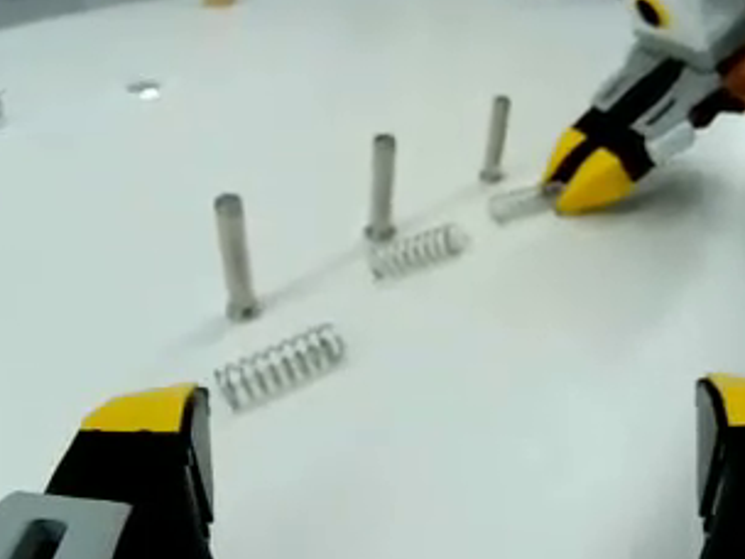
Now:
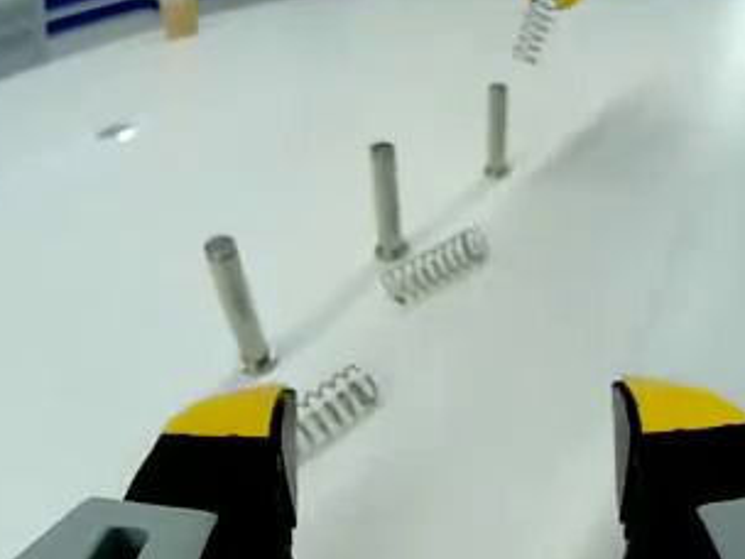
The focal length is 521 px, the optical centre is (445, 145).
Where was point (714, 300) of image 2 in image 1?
[666, 323]
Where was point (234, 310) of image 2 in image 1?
[231, 261]
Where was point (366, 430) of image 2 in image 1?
[331, 383]
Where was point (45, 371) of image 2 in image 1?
[50, 291]
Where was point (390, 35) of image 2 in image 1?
[418, 34]
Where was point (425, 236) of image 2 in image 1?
[413, 224]
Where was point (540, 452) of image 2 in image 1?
[475, 425]
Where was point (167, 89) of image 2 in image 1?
[198, 54]
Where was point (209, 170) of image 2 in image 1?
[227, 136]
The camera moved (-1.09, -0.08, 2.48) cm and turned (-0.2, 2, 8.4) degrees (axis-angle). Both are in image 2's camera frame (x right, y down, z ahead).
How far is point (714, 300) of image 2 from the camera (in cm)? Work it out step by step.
In image 1: (666, 323)
Lens distortion: too large to triangulate
Estimated depth ≈ 20.9 cm
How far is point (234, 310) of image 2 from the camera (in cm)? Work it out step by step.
In image 1: (231, 261)
Lens distortion: too large to triangulate
Estimated depth ≈ 16.7 cm
